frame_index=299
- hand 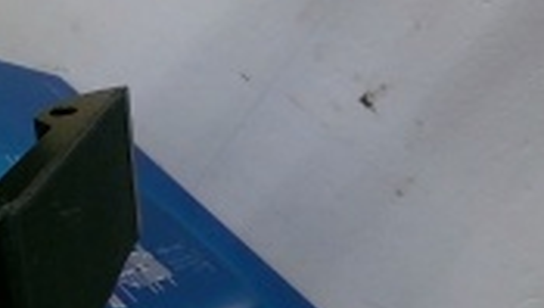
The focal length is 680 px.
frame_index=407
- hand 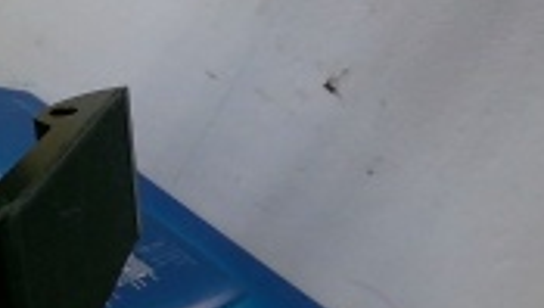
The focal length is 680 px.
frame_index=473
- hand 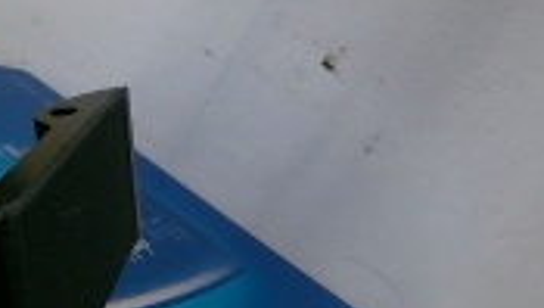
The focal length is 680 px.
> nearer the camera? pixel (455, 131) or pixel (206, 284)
pixel (206, 284)
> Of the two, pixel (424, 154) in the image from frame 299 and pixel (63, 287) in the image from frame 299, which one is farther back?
pixel (424, 154) in the image from frame 299
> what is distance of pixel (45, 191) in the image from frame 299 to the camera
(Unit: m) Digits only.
0.078
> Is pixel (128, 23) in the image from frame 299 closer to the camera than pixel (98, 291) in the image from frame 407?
No
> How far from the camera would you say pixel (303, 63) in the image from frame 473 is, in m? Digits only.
0.309
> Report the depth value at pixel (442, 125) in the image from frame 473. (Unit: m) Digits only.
0.295
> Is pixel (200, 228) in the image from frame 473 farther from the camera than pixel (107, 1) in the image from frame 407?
No
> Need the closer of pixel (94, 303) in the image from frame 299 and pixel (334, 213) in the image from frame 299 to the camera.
pixel (94, 303) in the image from frame 299
